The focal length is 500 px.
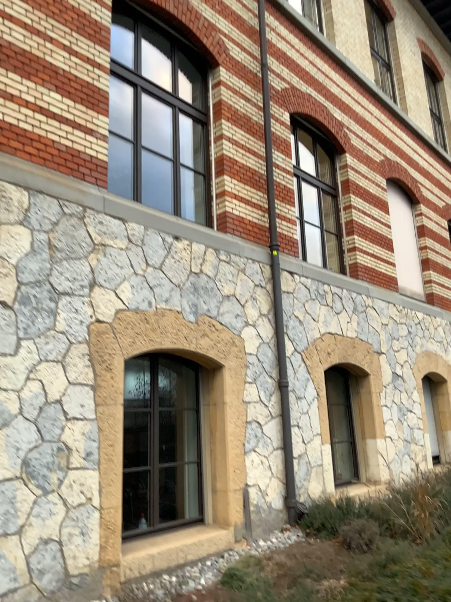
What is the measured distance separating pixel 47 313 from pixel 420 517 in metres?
3.65

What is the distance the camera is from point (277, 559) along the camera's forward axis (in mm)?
4328

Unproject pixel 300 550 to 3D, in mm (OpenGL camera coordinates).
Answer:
(703, -2358, -4586)

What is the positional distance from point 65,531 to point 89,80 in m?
4.13

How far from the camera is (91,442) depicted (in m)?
4.09

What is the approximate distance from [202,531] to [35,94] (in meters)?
4.41

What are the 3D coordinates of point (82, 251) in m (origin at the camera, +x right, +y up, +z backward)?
(-1.26, 0.38, -4.40)

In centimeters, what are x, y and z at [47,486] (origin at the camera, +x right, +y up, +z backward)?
(-134, -145, -375)

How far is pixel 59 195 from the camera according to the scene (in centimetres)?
434

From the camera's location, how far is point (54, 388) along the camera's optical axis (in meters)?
3.93

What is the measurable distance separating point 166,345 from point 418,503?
2.69m

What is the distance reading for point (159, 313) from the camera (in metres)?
4.93

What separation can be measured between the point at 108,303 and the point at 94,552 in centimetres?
204

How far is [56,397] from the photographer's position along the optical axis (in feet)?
12.9

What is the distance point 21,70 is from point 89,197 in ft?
4.01

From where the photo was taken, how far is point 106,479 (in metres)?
4.10

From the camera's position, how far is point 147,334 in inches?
187

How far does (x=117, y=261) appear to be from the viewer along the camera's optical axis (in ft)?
15.4
